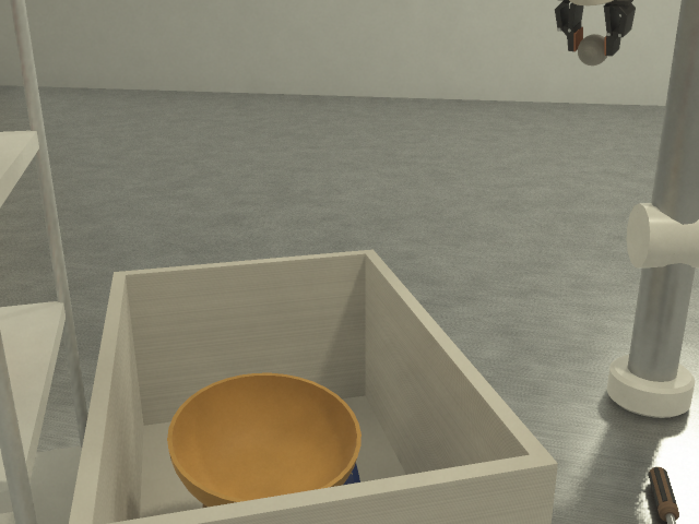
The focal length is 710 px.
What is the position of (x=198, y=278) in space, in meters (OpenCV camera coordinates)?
(-0.148, 0.017, 0.696)

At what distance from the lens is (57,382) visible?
0.82 metres

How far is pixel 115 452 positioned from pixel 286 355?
0.29 metres

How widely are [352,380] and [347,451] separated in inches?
10.70

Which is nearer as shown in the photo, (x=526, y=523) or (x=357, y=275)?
(x=526, y=523)

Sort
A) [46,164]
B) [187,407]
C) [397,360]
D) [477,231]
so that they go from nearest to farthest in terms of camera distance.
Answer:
[187,407]
[46,164]
[397,360]
[477,231]

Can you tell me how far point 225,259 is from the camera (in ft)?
4.00

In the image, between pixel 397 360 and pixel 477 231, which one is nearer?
pixel 397 360

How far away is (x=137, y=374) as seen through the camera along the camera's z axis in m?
0.71

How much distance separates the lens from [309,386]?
1.782ft

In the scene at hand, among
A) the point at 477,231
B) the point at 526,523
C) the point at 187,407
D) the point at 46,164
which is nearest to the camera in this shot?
the point at 526,523

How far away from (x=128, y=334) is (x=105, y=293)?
0.46 metres

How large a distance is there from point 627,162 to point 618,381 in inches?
52.53

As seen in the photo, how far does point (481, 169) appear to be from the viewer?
186.4cm

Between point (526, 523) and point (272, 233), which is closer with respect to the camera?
point (526, 523)

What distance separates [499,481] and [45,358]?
0.34 meters

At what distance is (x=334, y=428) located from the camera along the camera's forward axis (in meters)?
0.53

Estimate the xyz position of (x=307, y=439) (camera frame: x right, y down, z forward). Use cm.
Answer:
(-3.2, 13.5, 53.8)

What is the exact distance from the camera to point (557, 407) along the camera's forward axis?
76.8 centimetres

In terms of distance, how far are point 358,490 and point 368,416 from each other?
37.5 centimetres

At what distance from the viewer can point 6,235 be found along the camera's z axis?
1355mm

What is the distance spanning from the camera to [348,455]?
50.0 centimetres

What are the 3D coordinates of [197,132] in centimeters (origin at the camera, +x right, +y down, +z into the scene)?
(-52.1, -44.3, 242.7)
